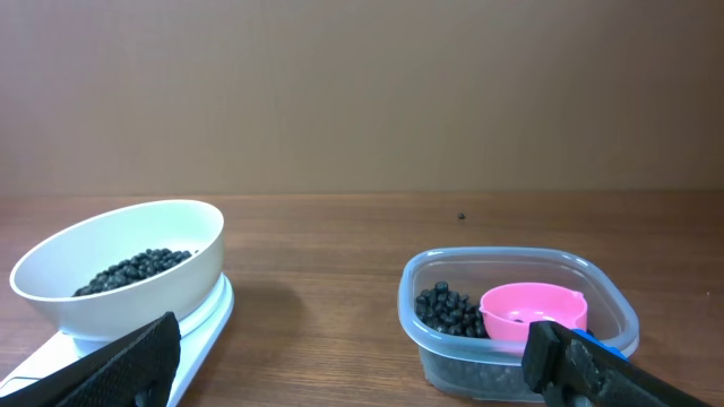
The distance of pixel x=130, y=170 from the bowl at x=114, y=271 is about 39 cm.
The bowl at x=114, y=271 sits 36 cm from the camera.
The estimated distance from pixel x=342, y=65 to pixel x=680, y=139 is 52 cm.
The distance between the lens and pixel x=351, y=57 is 55 cm.
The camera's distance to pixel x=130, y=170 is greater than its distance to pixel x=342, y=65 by 13 cm.
